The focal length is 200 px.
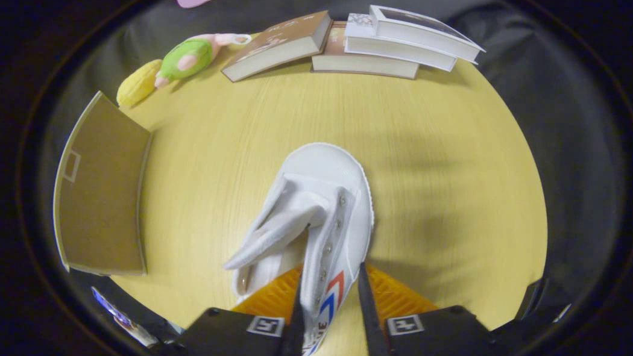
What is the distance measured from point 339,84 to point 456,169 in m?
0.205

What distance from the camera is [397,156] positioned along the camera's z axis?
0.201m

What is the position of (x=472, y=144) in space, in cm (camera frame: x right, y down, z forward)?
(20.3, -5.6, 19.9)

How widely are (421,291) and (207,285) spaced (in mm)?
232

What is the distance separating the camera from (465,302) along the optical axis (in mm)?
124

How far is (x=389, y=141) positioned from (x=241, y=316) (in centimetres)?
22.3

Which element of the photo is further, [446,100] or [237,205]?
[446,100]

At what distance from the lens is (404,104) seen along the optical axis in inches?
9.15

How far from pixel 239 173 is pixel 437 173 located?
0.727 feet

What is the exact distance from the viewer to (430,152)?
200 mm

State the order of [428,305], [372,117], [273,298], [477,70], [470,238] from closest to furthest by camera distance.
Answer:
[428,305], [273,298], [470,238], [372,117], [477,70]

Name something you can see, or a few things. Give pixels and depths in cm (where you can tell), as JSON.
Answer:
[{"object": "brown cardboard box lid", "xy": [104, 191]}, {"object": "yellow wooden table", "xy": [441, 168], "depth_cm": 19.0}]

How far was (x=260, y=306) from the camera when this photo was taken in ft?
0.266

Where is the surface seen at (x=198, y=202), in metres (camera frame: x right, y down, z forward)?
(-0.145, 0.030, 0.208)

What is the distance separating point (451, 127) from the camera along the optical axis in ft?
0.697

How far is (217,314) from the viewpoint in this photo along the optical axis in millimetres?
63

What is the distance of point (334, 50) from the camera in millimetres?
239

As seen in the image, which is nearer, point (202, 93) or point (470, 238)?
point (470, 238)
